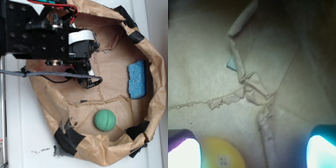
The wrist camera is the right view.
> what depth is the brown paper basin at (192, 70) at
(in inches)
3.6
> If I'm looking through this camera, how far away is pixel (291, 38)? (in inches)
4.1
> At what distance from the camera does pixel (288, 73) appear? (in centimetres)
9.9
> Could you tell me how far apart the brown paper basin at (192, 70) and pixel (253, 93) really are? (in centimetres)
4.2
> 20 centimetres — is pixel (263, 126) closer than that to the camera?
yes
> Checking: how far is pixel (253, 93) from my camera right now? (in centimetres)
9.2
